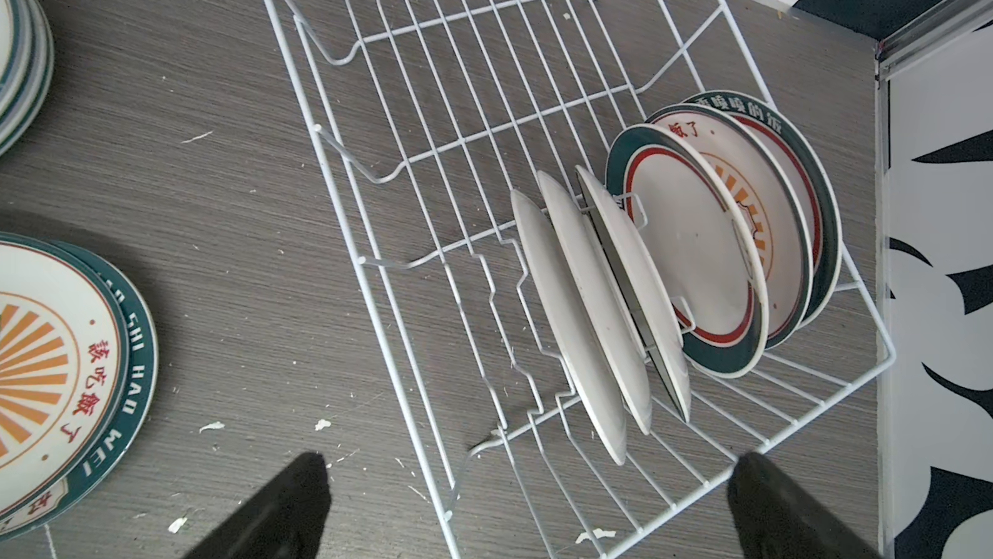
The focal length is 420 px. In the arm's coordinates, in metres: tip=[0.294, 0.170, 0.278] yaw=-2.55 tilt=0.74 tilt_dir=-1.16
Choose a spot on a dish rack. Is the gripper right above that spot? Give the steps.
Dish rack: at (453, 68)
Spot straight below the gripper: (488, 385)
Error right in the picture ≈ -0.044 m
Error up in the picture ≈ 0.269 m
Picture right, in the arm's axes = (cos(yaw), sin(yaw)) = (cos(-2.55), sin(-2.55)) = (-0.830, -0.558)
Picture up, in the arm's axes = (-sin(yaw), cos(yaw)) = (0.558, -0.830)
Move = error right × picture right + error up × picture up = -0.044 × (-0.830, -0.558) + 0.269 × (0.558, -0.830) = (0.187, -0.199) m
Goal = tip + move = (0.294, 0.170) + (0.187, -0.199) = (0.481, -0.029) m
Length of the move = √(0.187² + (-0.199)²) = 0.273 m
Lined up (within 0.02 m)? 0.273 ≥ 0.02, so no
